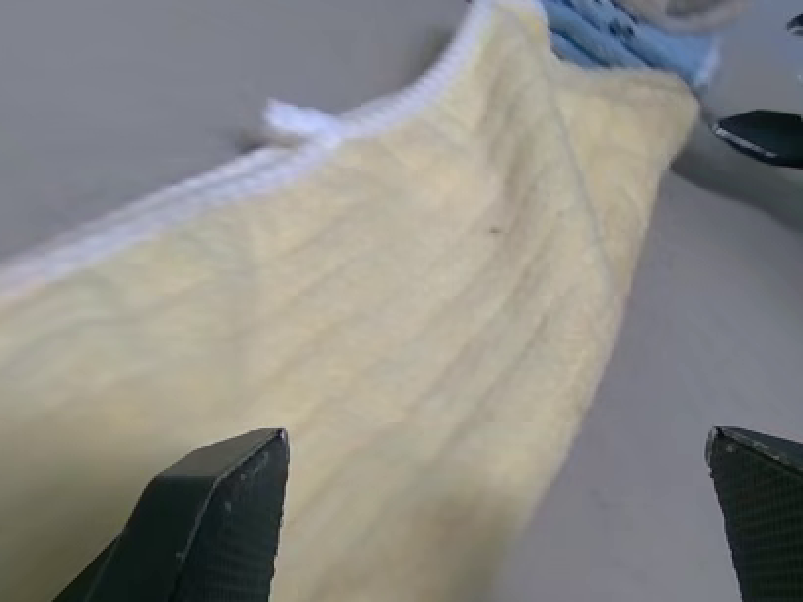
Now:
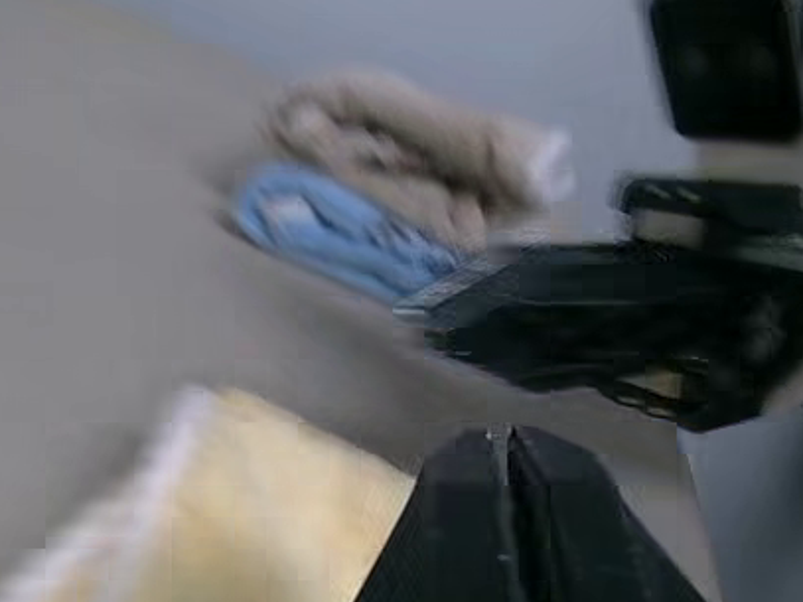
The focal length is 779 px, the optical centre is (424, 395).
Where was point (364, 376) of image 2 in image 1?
hidden
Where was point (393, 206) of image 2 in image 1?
out of view
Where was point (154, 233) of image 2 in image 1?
out of view
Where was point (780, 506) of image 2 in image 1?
out of view
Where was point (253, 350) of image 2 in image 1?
hidden
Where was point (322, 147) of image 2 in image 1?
out of view
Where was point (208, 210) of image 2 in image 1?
out of view
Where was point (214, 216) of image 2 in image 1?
out of view
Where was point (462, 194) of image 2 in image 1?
out of view
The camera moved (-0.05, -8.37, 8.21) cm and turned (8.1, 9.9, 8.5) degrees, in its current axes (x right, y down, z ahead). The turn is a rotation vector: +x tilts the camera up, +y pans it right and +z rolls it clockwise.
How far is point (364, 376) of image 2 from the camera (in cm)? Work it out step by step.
Same point in image 1: hidden, so can't triangulate
Depth: about 30.5 cm
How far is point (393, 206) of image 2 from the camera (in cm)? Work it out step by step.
Same point in image 1: out of view, so can't triangulate
Depth: about 37.1 cm
